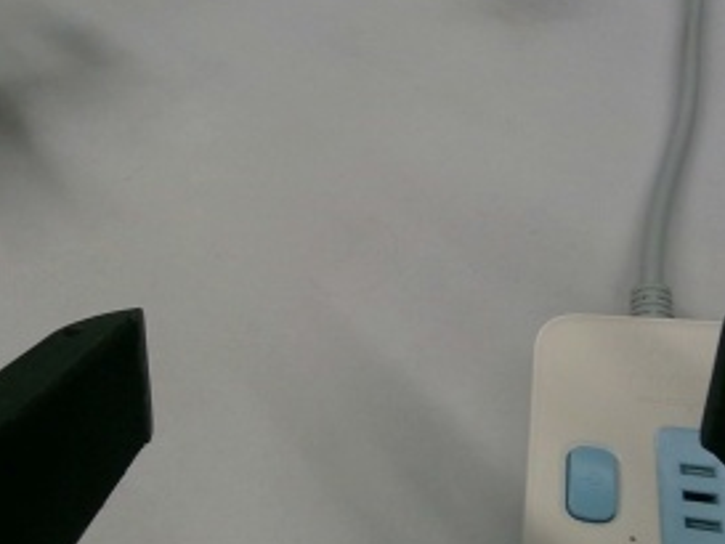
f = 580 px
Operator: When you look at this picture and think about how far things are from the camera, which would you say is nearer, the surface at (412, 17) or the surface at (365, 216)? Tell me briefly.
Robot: The surface at (365, 216).
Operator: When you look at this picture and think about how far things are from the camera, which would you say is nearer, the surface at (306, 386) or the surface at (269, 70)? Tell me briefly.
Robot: The surface at (306, 386).
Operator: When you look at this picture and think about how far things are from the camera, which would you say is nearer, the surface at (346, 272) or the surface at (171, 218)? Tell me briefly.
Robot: The surface at (346, 272).
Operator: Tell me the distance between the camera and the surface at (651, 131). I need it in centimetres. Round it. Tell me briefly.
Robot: About 23 cm.
